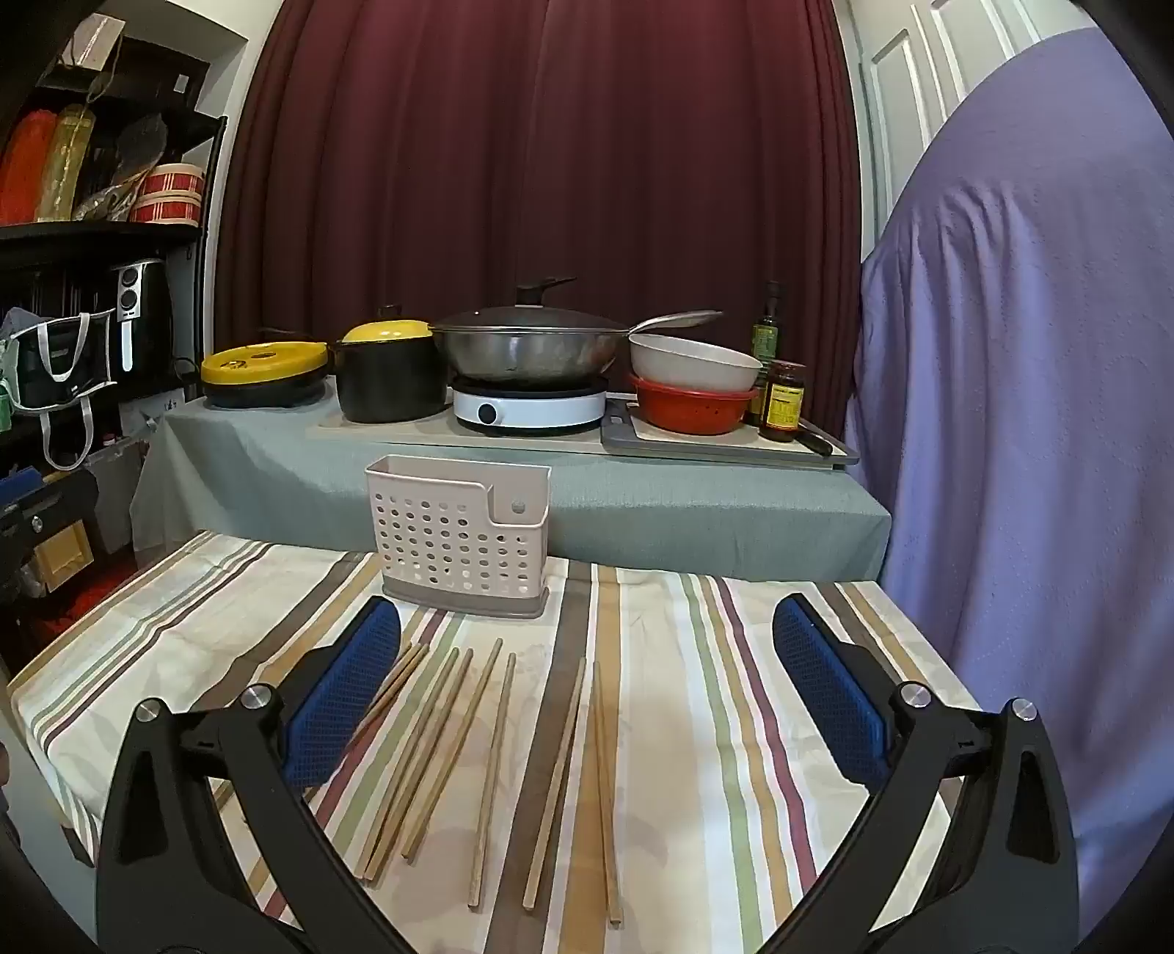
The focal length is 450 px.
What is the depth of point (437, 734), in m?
0.29
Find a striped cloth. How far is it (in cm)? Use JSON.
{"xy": [735, 803], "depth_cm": 23.9}
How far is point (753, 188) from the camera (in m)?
0.88
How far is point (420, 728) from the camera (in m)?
0.29
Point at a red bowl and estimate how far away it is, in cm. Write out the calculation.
Location: (687, 412)
Endpoints: (638, 402), (743, 414)
Size in the image = √((743 − 638)² + (414 − 402)²) = 106 px
Actual size ≈ 17.0 cm
Distance = focal length × actual size / size in the image = 450 × 17.0 / 106 = 72.2 cm
